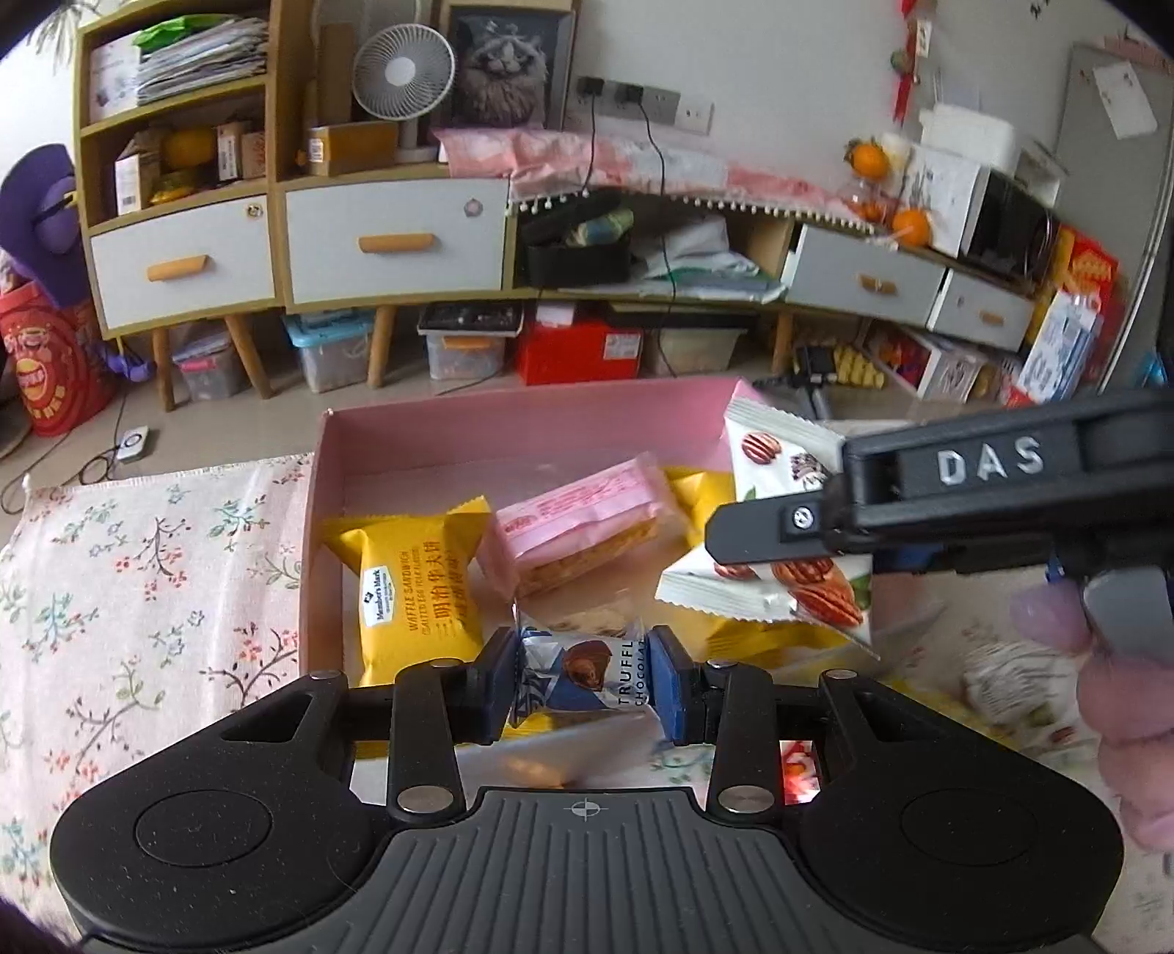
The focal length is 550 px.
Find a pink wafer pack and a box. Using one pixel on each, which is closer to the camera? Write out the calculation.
Pink wafer pack: at (544, 541), depth ≈ 22.7 cm
Box: at (352, 147), depth ≈ 65.8 cm
Depths: 22.7 < 65.8
Closer to the camera: pink wafer pack
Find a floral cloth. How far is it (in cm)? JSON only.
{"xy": [148, 597], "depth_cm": 20.6}
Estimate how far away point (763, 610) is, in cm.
15.8
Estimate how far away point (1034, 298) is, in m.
1.137
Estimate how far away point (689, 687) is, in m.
0.100
